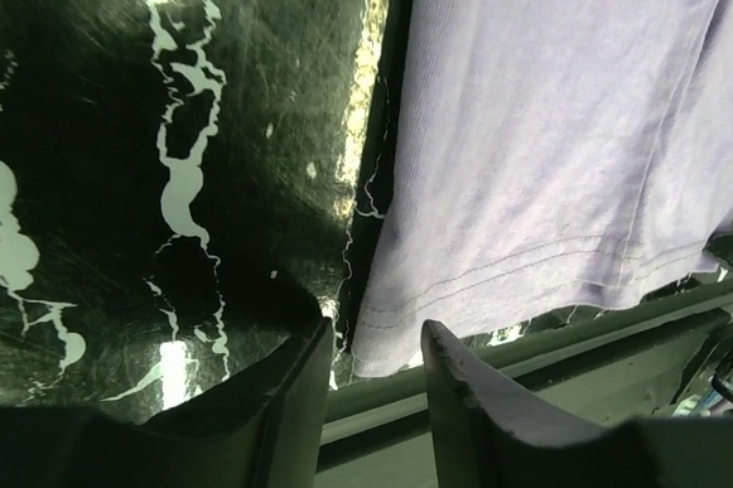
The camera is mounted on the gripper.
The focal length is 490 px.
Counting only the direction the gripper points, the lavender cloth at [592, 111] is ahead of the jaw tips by 2.4 inches.
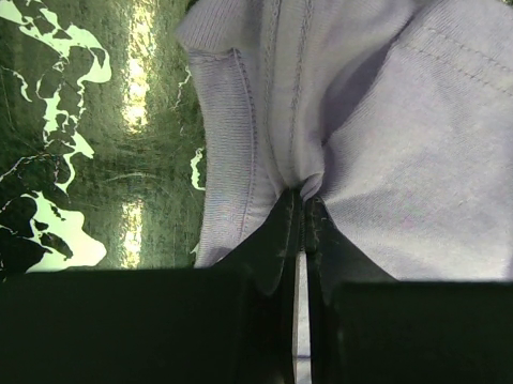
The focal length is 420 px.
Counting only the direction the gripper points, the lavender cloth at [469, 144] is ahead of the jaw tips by 0.3 inches.
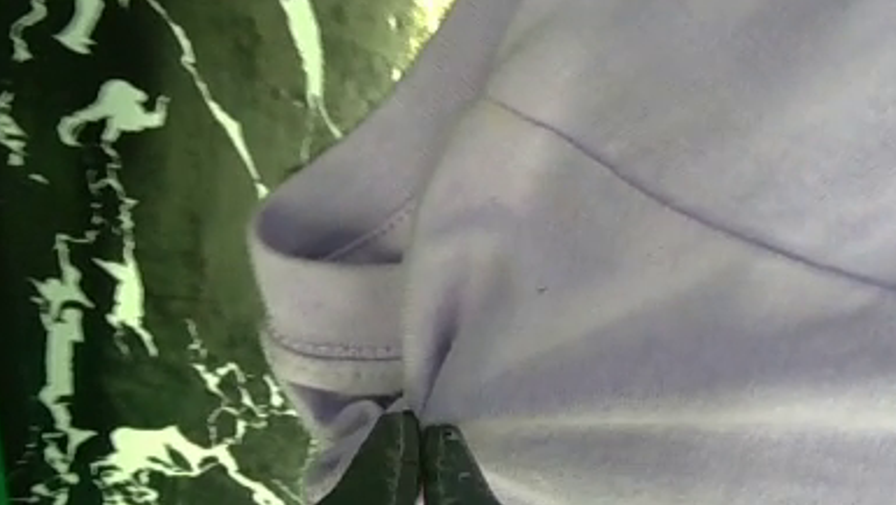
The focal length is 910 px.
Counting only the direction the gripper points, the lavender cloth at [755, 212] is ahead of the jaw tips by 0.7 inches.
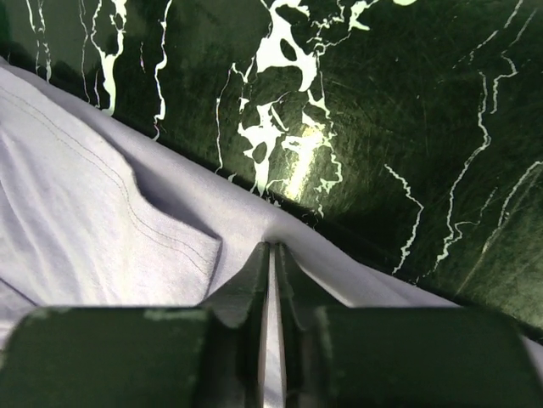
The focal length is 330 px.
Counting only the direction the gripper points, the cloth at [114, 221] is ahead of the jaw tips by 1.3 inches.
